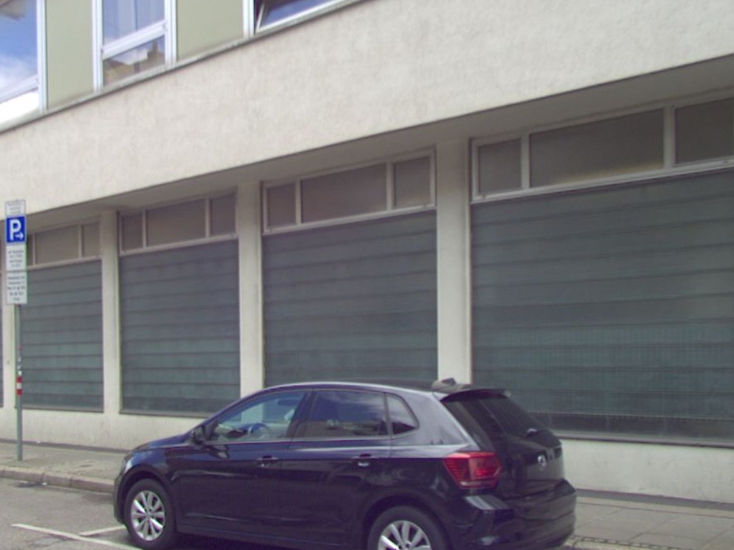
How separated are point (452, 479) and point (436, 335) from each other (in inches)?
204

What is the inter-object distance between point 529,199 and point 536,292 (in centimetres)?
101

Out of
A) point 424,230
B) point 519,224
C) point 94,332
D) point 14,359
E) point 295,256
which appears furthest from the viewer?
point 14,359

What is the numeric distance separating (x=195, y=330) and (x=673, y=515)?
7.55 m

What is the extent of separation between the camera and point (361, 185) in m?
12.2

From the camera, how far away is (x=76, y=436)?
14.4 meters

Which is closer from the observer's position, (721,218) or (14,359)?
(721,218)

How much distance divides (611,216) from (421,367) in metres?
2.82

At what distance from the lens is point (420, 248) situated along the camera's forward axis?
10.5 meters

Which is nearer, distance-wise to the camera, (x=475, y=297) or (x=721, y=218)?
(x=721, y=218)

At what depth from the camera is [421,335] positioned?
1048cm

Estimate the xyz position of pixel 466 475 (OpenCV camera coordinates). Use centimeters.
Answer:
(62, 122, 523)

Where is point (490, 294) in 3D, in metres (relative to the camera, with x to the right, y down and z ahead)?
(1.43, 0.23, 10.02)

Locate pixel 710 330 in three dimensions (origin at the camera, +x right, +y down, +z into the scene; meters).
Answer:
(3.35, 0.55, 8.59)

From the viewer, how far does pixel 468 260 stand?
1006 cm

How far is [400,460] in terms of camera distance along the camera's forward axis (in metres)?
5.46

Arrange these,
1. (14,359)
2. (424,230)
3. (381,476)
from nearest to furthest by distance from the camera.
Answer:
(381,476) → (424,230) → (14,359)

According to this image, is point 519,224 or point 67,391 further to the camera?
point 67,391

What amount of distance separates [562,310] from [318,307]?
350 cm

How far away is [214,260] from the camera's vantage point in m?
12.7

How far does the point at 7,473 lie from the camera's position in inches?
450

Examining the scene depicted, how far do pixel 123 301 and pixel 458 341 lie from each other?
6604mm

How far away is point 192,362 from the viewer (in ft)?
42.6
